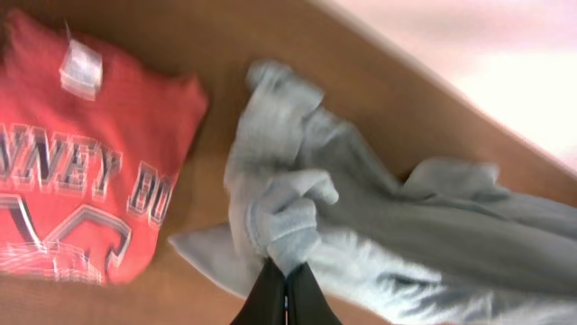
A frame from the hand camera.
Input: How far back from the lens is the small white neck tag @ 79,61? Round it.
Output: 11 in
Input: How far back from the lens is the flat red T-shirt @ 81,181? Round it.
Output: 10 in
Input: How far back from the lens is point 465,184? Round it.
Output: 20 in
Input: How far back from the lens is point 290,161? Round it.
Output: 15 in
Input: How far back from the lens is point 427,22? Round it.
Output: 19 in
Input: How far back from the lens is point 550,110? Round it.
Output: 22 in
